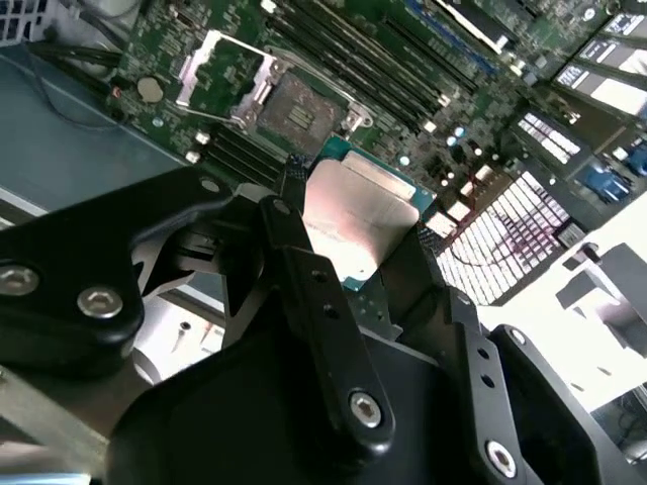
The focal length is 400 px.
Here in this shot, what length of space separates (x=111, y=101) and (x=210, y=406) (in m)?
0.346

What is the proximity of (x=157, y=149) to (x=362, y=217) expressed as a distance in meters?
0.267

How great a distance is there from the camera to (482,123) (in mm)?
327

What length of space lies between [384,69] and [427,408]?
0.286 meters

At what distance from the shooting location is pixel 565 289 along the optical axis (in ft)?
1.331

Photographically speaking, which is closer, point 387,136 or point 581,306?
point 387,136

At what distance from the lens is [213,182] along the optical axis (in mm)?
108

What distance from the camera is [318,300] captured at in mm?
79

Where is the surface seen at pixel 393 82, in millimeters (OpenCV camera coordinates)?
(56, -124, 312)

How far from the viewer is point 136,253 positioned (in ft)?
0.264

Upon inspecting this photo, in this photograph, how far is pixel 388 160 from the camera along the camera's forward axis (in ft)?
1.143

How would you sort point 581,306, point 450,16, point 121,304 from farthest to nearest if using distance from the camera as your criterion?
point 581,306 > point 450,16 > point 121,304

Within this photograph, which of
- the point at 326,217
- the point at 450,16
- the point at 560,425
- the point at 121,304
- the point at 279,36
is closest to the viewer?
the point at 121,304

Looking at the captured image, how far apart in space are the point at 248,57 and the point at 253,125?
0.175 feet

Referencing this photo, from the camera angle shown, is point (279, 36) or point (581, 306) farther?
point (581, 306)

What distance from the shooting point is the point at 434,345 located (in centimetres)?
10.2

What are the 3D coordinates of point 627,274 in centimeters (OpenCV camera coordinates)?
(26.3, 2.9, 34.1)

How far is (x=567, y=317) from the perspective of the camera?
0.459m

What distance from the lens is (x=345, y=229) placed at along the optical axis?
0.148m

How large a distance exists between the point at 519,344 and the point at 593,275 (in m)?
0.382

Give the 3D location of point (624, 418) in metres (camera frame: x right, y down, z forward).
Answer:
(1.445, 0.852, 1.895)

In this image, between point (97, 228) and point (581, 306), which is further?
point (581, 306)

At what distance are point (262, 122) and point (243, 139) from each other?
2.3 centimetres
